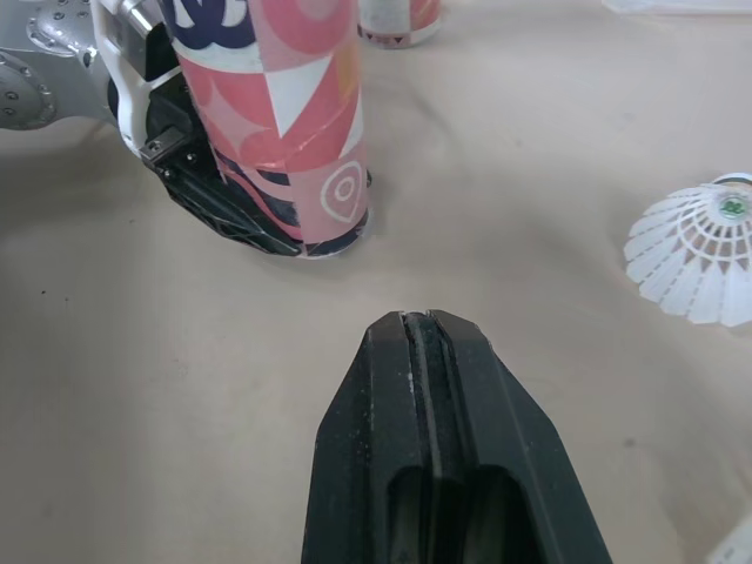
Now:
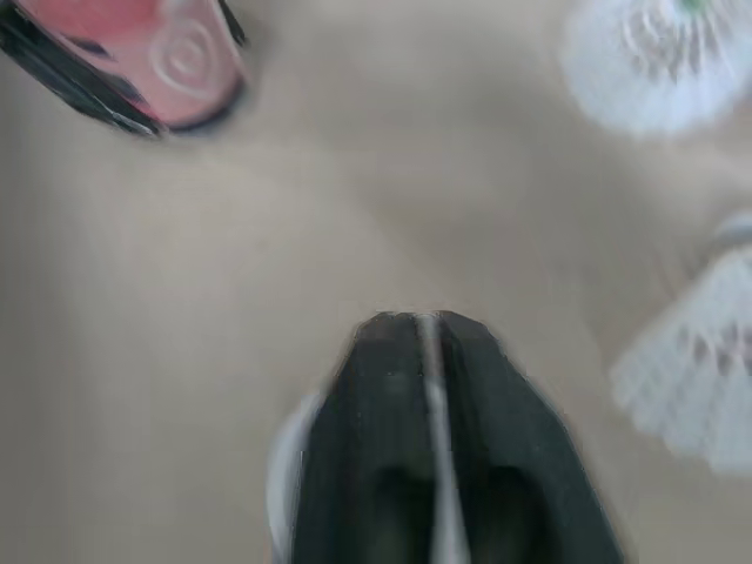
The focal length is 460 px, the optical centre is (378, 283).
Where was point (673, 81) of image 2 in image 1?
[724, 275]
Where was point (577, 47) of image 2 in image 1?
[633, 236]
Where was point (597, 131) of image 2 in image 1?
[658, 315]
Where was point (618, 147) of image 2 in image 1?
[679, 333]
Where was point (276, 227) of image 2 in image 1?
hidden
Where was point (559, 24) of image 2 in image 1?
[616, 214]
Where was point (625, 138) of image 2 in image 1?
[684, 324]
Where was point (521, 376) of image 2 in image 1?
on the gripper
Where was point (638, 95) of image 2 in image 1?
[693, 285]
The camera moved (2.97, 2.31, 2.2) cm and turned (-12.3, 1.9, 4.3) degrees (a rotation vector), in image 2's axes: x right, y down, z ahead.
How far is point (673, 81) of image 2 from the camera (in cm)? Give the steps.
Same point in image 1: (724, 275)
Lens distortion: small
Corrected for the turn = (724, 275) rotated by (12.3, -1.9, -4.3) degrees = (706, 150)
Disparity in y = 150 - 81 = 69 px
Pixels from centre = 150 - 283 = -133 px
Depth = (focal length * move down - pixels from centre * move ahead) / disparity = (460 * 2.31 - (-133) * 2.2) / 69 = (1062.6 - (-292.6)) / 69 = 1355.2 / 69 = 19.6 cm
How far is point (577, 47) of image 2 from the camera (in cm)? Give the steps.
Same point in image 1: (633, 236)
Lens distortion: small
Corrected for the turn = (633, 236) rotated by (12.3, -1.9, -4.3) degrees = (618, 115)
Disparity in y = 115 - 47 = 68 px
Pixels from centre = 115 - 283 = -168 px
Depth = (focal length * move down - pixels from centre * move ahead) / disparity = (460 * 2.31 - (-168) * 2.2) / 68 = (1062.6 - (-369.6)) / 68 = 1432.2 / 68 = 21.1 cm
